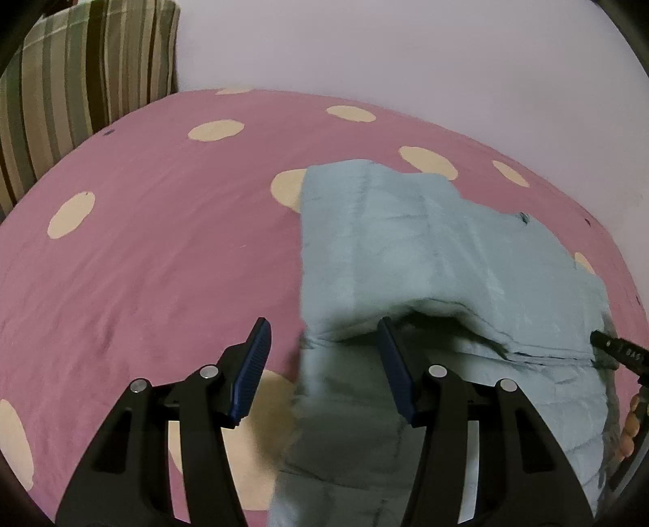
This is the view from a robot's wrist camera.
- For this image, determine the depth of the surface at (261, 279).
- 21.0 centimeters from the camera.
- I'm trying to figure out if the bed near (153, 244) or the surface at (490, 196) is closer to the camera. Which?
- Looks like the bed near (153, 244).
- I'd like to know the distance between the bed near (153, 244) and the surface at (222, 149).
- Best guess: 20.6 centimeters.
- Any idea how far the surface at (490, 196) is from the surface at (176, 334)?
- Roughly 49.7 centimeters.
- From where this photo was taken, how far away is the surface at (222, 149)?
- It's roughly 34.4 centimeters from the lens.
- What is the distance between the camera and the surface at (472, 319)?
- Depth: 14.8 centimeters.
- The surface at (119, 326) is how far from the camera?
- The camera is 15.5 centimeters from the surface at (119, 326).
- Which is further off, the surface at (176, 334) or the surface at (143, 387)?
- That would be the surface at (176, 334).
